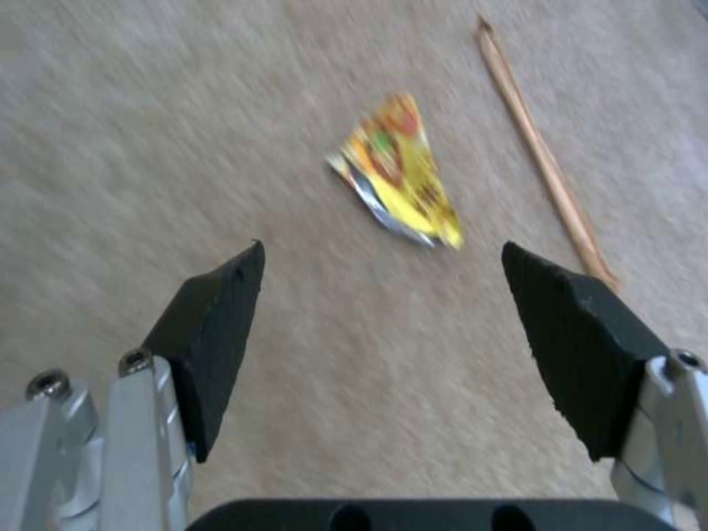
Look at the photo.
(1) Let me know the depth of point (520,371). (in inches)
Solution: 11.8
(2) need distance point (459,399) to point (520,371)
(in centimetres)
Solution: 6.7
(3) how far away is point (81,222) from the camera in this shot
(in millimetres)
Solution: 218
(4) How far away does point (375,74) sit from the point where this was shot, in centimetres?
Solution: 34.9
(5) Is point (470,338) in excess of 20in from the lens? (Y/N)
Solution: N.
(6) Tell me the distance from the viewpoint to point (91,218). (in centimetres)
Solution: 22.0
